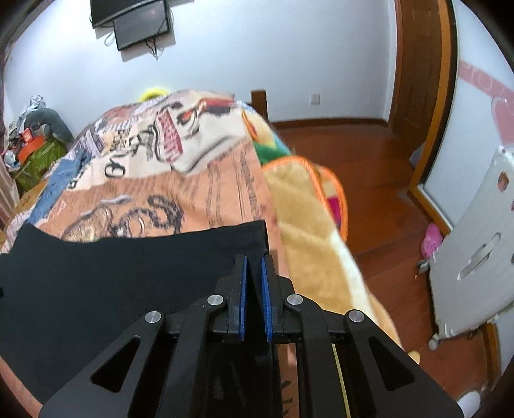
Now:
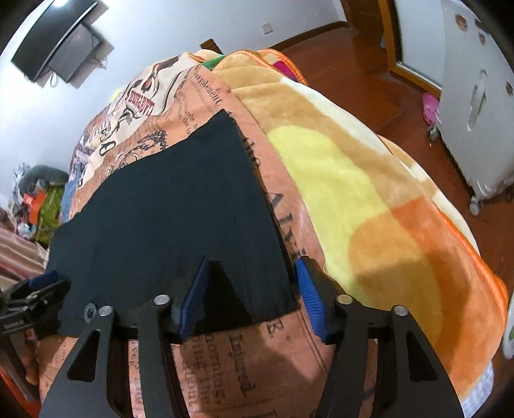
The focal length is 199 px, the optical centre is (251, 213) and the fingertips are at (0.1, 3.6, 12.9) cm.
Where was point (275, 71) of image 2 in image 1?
[328, 213]
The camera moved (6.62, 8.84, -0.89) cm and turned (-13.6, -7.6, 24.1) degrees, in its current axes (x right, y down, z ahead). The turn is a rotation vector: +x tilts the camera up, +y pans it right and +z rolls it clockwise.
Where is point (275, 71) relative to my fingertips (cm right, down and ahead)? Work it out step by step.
In image 1: (328, 213)
Lens distortion: large, but it has little effect on this depth
Without the rotation = (328, 213) rotated by (13.6, 7.6, -24.1) degrees = (346, 123)
Disparity in x = 346 − 275 = 71 px
Pixels from centre = 346 − 251 = 95 px
Depth = (focal length × move right − pixels from centre × move ahead) / disparity = (199 × 6.62 − 95 × (-0.89)) / 71 = (1317.38 − (-84.55)) / 71 = 1401.93 / 71 = 19.7 cm
Right of the camera ≈ 3.0 cm
Down from the camera ≈ -17.4 cm
From the fingertips = (right, down, depth) − fingertips = (3.0, -17.4, 19.7) − (0.1, 3.6, 12.9) = (2.9, -21.0, 6.8) cm
Would the fingertips close on that exact spot? no
